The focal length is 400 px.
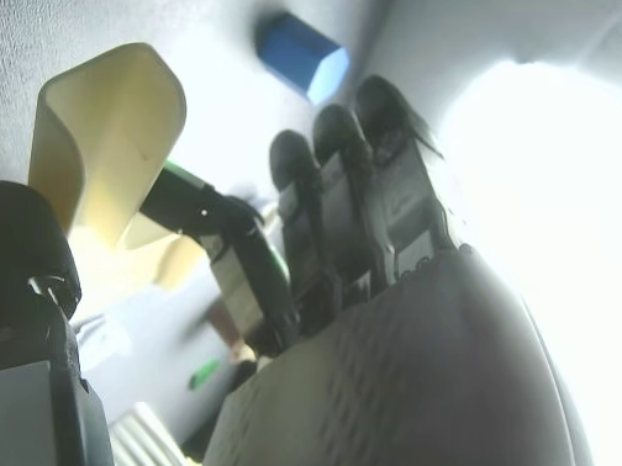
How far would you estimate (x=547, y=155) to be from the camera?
27.3cm

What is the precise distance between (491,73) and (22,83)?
25.8cm

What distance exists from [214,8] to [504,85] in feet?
0.62

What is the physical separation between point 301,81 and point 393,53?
0.468 ft

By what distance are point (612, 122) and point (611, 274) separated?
0.11 metres

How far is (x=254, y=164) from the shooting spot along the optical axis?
11.25 inches

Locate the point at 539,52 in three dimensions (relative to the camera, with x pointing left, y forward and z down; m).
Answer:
(-0.135, 0.247, -0.106)

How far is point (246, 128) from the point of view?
0.25 meters

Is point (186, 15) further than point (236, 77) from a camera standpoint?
No

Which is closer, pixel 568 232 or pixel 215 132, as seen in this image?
pixel 215 132

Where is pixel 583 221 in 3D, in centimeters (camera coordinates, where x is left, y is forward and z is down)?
(-18.7, 28.0, -0.8)

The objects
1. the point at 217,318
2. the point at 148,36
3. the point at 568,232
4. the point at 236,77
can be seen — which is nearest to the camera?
the point at 148,36

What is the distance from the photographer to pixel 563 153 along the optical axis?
0.871 ft

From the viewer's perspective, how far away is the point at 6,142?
5.37 inches

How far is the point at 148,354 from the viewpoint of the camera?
0.34 metres

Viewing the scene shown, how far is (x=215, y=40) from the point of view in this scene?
0.19 meters

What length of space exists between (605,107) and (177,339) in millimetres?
372

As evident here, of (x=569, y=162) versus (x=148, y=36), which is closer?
(x=148, y=36)

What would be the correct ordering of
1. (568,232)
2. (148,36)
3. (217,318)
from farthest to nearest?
1. (217,318)
2. (568,232)
3. (148,36)

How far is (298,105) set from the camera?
0.28 meters

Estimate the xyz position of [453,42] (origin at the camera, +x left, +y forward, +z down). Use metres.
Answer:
(-0.096, 0.283, -0.128)

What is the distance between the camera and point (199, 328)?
1.343 feet

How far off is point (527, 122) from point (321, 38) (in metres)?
0.15
